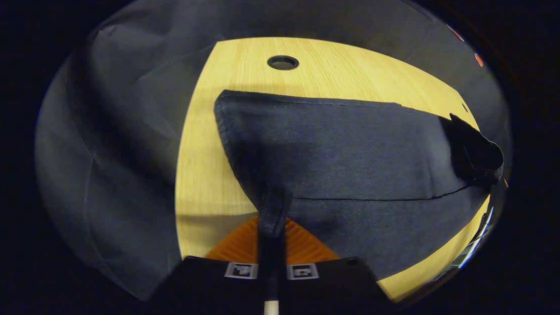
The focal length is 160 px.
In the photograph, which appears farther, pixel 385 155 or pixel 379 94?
pixel 379 94

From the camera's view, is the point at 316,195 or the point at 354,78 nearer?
the point at 316,195

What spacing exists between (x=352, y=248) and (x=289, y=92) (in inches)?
8.98

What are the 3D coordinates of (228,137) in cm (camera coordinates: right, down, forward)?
(-5.6, -2.5, 16.6)

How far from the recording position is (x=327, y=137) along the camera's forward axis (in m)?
0.17

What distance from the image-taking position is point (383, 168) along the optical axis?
158 mm

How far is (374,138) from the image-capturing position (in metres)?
0.17

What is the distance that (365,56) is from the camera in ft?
0.92

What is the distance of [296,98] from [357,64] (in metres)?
0.22

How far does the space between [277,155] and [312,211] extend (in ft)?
0.23

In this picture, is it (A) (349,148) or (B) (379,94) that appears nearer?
(A) (349,148)

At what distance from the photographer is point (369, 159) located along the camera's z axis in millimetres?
162

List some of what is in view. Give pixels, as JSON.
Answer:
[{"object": "wooden table", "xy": [203, 148]}]

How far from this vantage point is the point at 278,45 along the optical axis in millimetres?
261

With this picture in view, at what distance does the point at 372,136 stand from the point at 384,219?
4.47 inches

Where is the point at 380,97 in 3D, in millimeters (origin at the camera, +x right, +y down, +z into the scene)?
(181, -121, 226)

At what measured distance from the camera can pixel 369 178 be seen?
15.3cm

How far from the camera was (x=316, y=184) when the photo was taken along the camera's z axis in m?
0.15
